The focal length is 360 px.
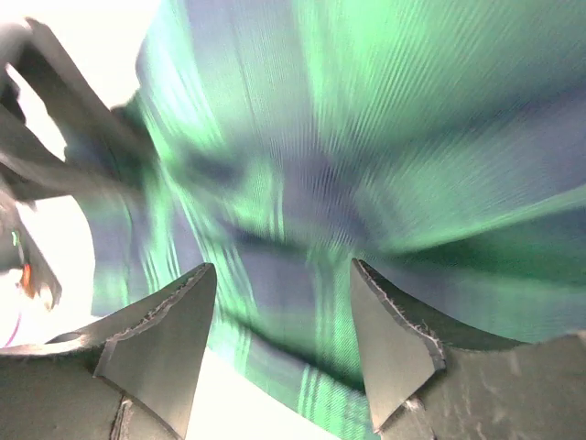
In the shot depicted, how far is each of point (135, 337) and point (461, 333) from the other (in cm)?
6.9

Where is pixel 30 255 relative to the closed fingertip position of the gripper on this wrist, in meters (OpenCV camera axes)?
(-0.351, 0.025, 0.334)

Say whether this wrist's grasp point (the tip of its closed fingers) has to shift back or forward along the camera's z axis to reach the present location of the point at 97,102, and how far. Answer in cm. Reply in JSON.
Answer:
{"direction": "forward", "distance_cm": 8.4}

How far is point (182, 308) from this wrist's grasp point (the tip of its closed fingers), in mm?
51

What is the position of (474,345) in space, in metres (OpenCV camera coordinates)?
(0.033, 0.022, 0.065)

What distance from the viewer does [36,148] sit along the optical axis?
191mm

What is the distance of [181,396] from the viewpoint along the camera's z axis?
0.10 m

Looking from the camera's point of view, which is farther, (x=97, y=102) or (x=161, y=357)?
(x=97, y=102)

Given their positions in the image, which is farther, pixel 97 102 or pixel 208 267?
pixel 97 102

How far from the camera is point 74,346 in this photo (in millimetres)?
66

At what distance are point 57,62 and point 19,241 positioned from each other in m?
0.41

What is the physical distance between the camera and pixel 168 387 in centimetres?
9.5

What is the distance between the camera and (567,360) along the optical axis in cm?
3.6

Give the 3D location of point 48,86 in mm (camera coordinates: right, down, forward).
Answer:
(-140, -77, 203)

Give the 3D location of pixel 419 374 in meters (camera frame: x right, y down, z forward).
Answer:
(0.024, 0.029, 0.068)

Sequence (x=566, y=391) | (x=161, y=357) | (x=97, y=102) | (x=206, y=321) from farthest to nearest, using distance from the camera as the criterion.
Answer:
1. (x=97, y=102)
2. (x=206, y=321)
3. (x=161, y=357)
4. (x=566, y=391)

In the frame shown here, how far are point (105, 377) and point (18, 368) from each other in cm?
2.1

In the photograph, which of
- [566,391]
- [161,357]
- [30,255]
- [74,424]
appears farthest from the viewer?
[30,255]

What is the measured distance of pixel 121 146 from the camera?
262 millimetres

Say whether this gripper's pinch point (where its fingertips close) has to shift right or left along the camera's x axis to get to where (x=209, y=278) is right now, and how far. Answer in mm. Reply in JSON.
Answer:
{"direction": "left", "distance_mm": 28}

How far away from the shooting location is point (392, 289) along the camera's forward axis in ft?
0.36

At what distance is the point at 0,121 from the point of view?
0.584 ft

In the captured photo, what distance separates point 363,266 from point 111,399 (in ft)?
0.31

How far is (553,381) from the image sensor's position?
3.8 centimetres

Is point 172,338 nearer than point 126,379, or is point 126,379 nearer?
point 126,379

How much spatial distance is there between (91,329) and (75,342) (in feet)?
0.04
